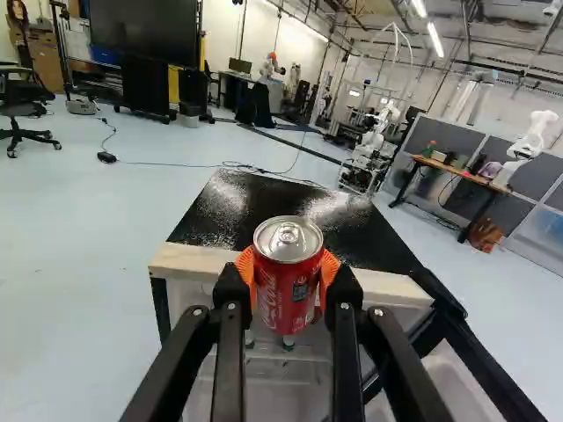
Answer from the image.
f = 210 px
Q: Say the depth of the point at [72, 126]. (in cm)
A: 262.9
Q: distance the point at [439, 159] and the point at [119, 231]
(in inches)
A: 136.2
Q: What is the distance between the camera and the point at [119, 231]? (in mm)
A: 1355
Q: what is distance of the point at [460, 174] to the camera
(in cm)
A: 246.0
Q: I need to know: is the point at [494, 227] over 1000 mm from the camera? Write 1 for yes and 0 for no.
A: 1
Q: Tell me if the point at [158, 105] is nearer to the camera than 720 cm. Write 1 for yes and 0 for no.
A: 1
